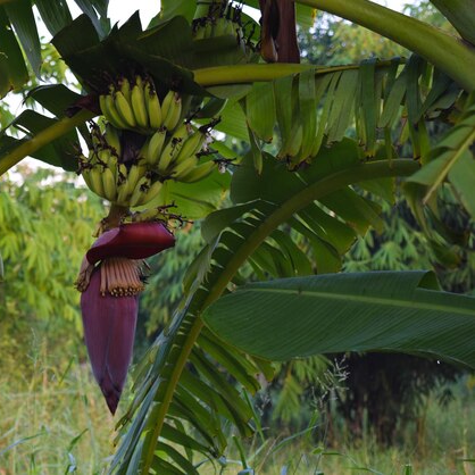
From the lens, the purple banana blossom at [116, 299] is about 2.28m away.
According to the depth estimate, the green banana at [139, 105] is 2.33m from the camera.
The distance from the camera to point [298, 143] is 2.29m.
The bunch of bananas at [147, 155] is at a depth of 2.38m.
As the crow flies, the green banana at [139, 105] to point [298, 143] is 0.29m.
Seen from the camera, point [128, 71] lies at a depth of 2.40m.
